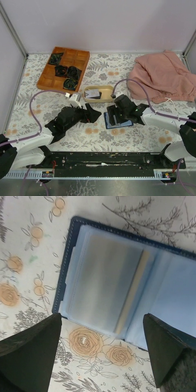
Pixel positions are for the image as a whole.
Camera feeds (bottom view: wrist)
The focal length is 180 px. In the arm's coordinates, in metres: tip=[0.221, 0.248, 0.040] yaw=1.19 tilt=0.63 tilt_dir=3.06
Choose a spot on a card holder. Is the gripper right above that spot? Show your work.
Card holder: pixel (181, 289)
Where the gripper would land: (107, 308)
Offset right in the image ≈ 0.064 m
Offset up in the image ≈ 0.023 m
Image right, in the arm's axes = (cos(yaw), sin(yaw)) = (cos(1.19), sin(1.19)) = (0.372, 0.928)
Image up, in the arm's axes = (-sin(yaw), cos(yaw)) = (-0.928, 0.372)
Move = offset right * image right + offset up * image up = 0.064 * (0.372, 0.928) + 0.023 * (-0.928, 0.372) = (0.002, 0.068) m
Target = tip + move = (0.221, 0.248) + (0.002, 0.068) = (0.223, 0.316) m
Distance to move = sqrt(0.002^2 + 0.068^2) = 0.068 m
Lined up (within 0.02 m)? 0.068 >= 0.02, so no
